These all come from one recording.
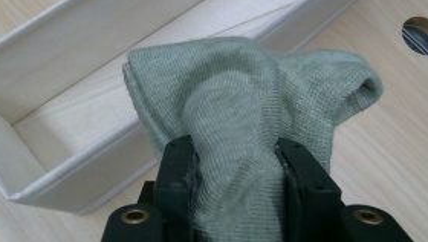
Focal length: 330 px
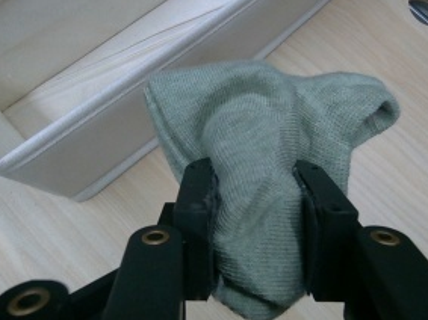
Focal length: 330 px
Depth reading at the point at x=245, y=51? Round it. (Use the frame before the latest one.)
The point at x=245, y=51 appears at a camera distance of 11 cm.
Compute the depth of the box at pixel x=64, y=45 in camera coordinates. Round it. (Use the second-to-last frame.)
The image puts the box at pixel x=64, y=45 at a depth of 26 cm.
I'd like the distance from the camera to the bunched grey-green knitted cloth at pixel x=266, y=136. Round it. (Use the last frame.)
Looking through the camera, the bunched grey-green knitted cloth at pixel x=266, y=136 is about 9 cm away.
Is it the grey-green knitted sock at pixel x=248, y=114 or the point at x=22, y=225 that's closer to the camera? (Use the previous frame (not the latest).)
Between the point at x=22, y=225 and the grey-green knitted sock at pixel x=248, y=114, the nearer to the camera turns out to be the grey-green knitted sock at pixel x=248, y=114.
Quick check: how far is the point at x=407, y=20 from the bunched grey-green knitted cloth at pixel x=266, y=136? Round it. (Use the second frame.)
Measured point to point, the point at x=407, y=20 and the bunched grey-green knitted cloth at pixel x=266, y=136 are 34 cm apart.
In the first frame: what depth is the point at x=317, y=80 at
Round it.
The point at x=317, y=80 lies at roughly 11 cm from the camera.
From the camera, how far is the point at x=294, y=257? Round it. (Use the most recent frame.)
The distance between the camera and the point at x=294, y=257 comes out to 8 cm.
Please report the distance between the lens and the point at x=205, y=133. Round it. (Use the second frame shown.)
Judging by eye, the point at x=205, y=133 is 11 cm from the camera.
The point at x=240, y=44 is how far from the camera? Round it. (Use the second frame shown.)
The estimated depth of the point at x=240, y=44 from the camera is 26 cm.
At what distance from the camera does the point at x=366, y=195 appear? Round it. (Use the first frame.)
In camera coordinates, the point at x=366, y=195 has a depth of 31 cm.
